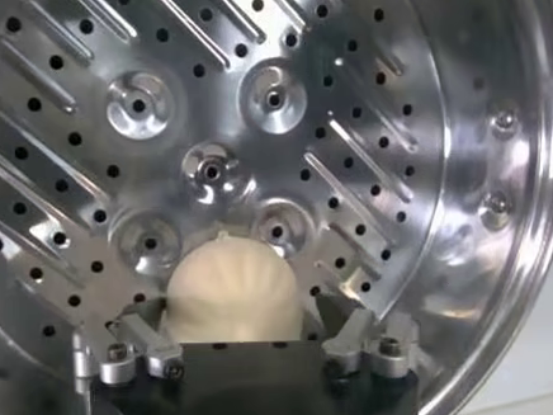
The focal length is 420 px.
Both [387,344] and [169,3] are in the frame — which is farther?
[169,3]

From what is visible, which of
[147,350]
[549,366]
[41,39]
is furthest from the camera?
[549,366]

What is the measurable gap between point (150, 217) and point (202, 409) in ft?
0.412

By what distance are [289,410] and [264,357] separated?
2.7 centimetres

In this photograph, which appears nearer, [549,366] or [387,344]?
[387,344]

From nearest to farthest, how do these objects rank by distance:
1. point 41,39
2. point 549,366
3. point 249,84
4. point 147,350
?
1. point 147,350
2. point 41,39
3. point 249,84
4. point 549,366

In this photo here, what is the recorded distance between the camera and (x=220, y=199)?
0.778ft

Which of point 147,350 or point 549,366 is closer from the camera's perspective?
point 147,350

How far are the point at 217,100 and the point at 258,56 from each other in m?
0.032

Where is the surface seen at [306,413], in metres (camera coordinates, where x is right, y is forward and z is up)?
(0.009, 0.125, -0.062)

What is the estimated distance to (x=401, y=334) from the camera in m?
0.166

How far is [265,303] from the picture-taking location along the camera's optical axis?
0.224 metres

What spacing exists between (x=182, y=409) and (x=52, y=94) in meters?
0.163

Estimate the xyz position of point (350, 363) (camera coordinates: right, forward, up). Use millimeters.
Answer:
(25, 147, -54)

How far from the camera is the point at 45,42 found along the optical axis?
0.194 metres

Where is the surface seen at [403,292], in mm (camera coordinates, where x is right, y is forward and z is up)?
(82, 281, -56)

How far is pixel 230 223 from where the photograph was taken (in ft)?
0.792

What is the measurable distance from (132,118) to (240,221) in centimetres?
8.2

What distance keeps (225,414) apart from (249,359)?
0.028 m

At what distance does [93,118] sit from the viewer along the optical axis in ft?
0.681

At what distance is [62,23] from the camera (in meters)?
0.195

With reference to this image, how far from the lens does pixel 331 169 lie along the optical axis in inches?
10.03

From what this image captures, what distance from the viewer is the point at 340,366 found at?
146 mm
